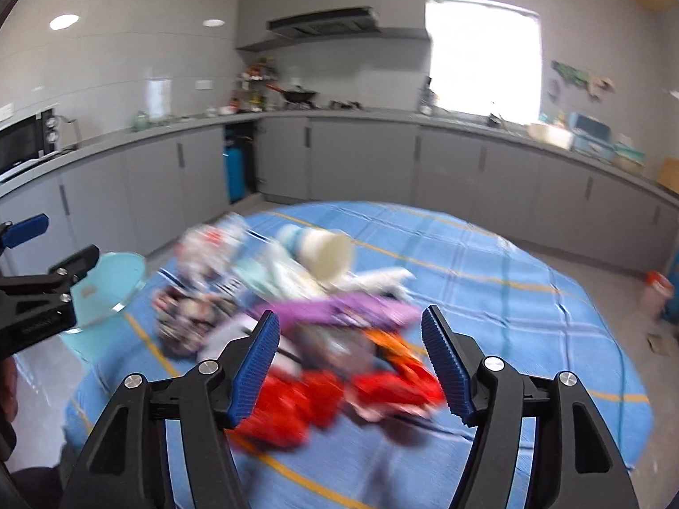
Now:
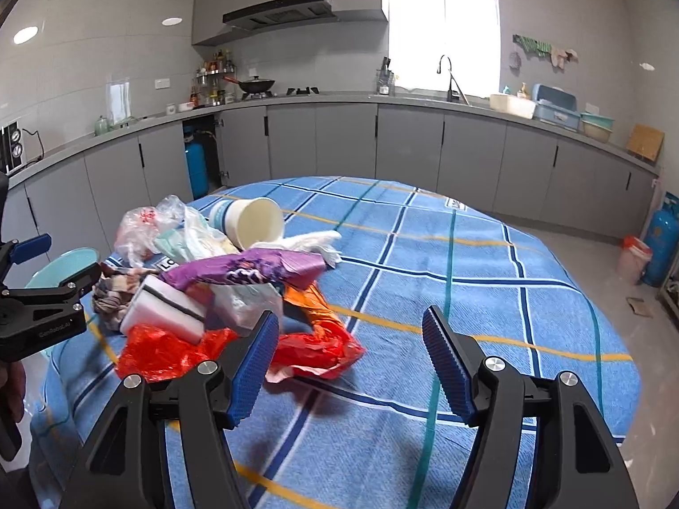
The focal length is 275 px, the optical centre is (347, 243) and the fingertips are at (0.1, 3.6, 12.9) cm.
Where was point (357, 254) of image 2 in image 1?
[423, 292]
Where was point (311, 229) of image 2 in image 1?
[378, 262]
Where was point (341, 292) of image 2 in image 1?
[415, 331]
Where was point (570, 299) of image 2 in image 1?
[604, 346]
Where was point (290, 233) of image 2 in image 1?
[360, 267]
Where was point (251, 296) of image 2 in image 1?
[343, 338]
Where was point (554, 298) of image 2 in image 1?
[591, 344]
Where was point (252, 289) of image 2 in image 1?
[348, 332]
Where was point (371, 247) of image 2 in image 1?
[436, 286]
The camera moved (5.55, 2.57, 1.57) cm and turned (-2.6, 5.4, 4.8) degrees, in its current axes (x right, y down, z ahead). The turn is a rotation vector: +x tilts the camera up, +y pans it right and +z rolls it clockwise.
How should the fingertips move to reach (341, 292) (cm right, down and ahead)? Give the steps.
Match in image 1: (415, 331)
Lens distortion: too large to triangulate
Depth by eye ≈ 26.2 cm
Right of the camera = (x − centre x) × depth / focal length = (341 − 347) × 26.2 / 275 = -0.6 cm
Down from the camera = (y − centre y) × depth / focal length = (292 − 243) × 26.2 / 275 = 4.7 cm
From the fingertips = (right, down, depth) − fingertips = (-0.6, 4.7, 26.2) − (0.1, 3.6, 12.9) = (-0.7, 1.1, 13.3) cm
Between the fingers? no
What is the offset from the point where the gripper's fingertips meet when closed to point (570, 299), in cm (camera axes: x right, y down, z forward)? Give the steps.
Match in image 1: (604, 346)
Lens distortion: too large to triangulate
Depth by eye ≈ 20.3 cm
Right of the camera ≈ 22.3 cm
Down from the camera ≈ 5.7 cm
From the fingertips = (right, down, depth) − fingertips = (22.3, 5.7, 20.3) − (0.1, 3.6, 12.9) = (22.2, 2.1, 7.4) cm
Between the fingers? no
